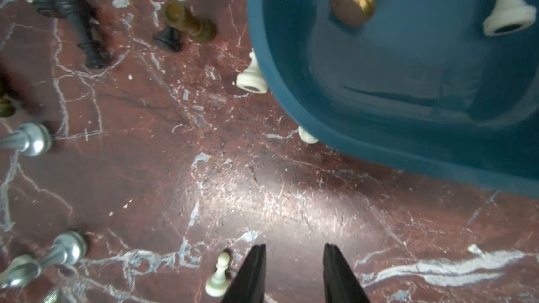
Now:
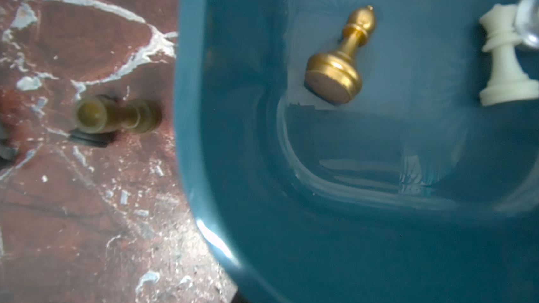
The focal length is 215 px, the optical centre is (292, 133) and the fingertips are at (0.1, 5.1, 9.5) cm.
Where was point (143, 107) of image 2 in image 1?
[204, 20]
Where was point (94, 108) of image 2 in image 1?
[175, 9]
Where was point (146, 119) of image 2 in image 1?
[206, 30]
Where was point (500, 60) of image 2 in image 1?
out of view
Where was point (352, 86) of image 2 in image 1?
[367, 9]
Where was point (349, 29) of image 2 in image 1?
out of view
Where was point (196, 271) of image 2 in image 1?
[236, 156]
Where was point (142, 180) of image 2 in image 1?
[199, 82]
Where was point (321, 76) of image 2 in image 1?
out of view
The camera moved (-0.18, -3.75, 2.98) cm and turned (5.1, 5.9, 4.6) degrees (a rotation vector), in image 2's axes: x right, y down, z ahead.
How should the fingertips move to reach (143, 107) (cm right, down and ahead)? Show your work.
Same point in image 1: (204, 20)
Lens distortion: small, but non-square pixels can throw off triangulation
Estimated depth ≈ 10.5 cm
Right of the camera = (x - centre x) · depth / focal length = (143 - 292) · 10.5 / 215 = -7.3 cm
Down from the camera = (y - centre y) · depth / focal length = (107 - 133) · 10.5 / 215 = -1.3 cm
From the fingertips = (right, down, depth) - fingertips = (-7.3, -1.3, 10.5) - (0.1, 5.1, 9.5) = (-7.4, -6.4, 1.0) cm
Between the fingers? no
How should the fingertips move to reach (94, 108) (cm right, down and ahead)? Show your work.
Same point in image 1: (175, 9)
Lens distortion: small, but non-square pixels can throw off triangulation
Estimated depth ≈ 8.4 cm
Right of the camera = (x - centre x) · depth / focal length = (94 - 292) · 8.4 / 215 = -7.7 cm
Down from the camera = (y - centre y) · depth / focal length = (108 - 133) · 8.4 / 215 = -1.0 cm
From the fingertips = (right, down, depth) - fingertips = (-7.7, -1.0, 8.4) - (0.1, 5.1, 9.5) = (-7.8, -6.1, -1.1) cm
Between the fingers? no
